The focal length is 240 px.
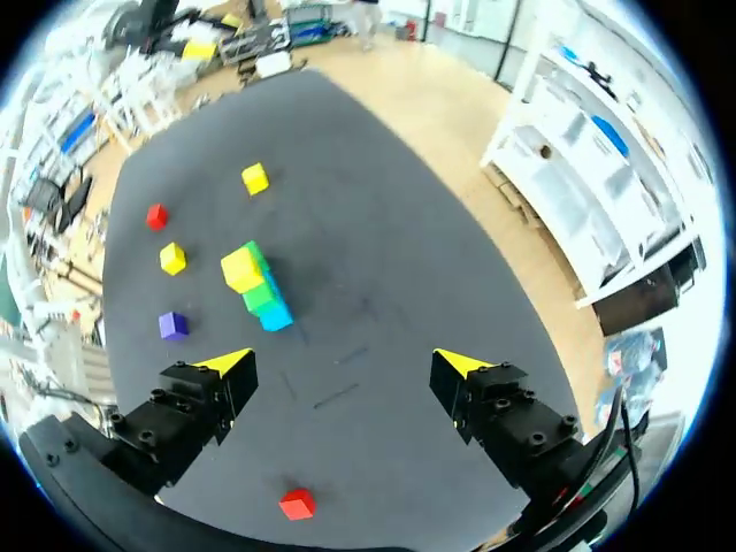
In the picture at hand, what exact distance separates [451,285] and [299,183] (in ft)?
0.911

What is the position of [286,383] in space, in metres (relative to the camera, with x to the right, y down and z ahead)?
(-0.078, 0.137, 0.258)

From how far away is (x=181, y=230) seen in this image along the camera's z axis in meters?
0.344

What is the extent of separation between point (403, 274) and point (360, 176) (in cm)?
17.7

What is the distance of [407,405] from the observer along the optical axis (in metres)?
0.247

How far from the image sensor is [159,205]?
0.334 metres

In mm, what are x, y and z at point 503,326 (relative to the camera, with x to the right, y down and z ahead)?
(205, 79, 279)

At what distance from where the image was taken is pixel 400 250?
1.062ft

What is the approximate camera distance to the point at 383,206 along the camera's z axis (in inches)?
13.84

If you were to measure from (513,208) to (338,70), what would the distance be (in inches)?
80.42

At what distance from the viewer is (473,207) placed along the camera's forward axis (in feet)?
4.009

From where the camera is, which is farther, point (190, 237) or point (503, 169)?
point (503, 169)

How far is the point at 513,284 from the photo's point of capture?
301mm

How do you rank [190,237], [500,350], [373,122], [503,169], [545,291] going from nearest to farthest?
[500,350] < [190,237] < [373,122] < [545,291] < [503,169]

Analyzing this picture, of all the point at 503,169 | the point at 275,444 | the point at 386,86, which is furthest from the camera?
the point at 386,86

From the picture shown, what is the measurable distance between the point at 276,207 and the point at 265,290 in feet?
0.545

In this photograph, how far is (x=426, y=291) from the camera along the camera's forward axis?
0.301 m

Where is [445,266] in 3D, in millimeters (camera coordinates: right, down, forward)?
(126, -2, 314)

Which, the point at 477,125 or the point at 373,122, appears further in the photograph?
the point at 477,125

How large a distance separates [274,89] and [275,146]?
0.288 m

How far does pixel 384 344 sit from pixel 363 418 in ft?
0.305

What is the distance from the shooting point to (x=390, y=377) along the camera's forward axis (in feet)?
0.855

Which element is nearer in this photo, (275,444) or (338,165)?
(275,444)
